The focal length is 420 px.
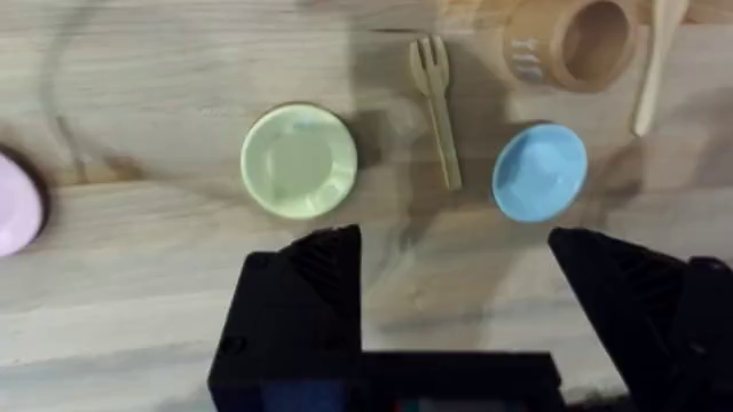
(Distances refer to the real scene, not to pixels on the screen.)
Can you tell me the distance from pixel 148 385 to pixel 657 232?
469 millimetres

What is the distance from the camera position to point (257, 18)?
25.7 cm

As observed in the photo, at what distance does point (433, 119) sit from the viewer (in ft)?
0.994

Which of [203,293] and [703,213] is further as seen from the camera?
[703,213]

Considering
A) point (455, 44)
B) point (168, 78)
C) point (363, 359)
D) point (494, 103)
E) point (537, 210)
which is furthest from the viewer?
point (537, 210)

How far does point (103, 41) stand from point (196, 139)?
7.4cm

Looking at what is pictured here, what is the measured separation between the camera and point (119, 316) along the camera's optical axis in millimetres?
315

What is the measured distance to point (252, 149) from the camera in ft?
0.909

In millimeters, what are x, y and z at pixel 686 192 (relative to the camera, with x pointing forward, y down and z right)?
(375, -16, 291)

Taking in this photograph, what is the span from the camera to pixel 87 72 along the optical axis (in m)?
0.251

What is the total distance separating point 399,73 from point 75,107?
206 mm

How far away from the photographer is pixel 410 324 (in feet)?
1.219

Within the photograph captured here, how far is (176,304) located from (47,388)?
125 millimetres

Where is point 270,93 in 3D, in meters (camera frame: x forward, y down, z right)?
(0.275, -0.077, -0.061)

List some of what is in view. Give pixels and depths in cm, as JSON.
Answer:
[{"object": "fork", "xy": [436, 109], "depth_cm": 30.0}]

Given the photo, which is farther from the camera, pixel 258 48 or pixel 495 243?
pixel 495 243

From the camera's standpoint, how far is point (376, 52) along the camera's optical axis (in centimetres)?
27.8

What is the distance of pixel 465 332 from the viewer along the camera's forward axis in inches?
15.27
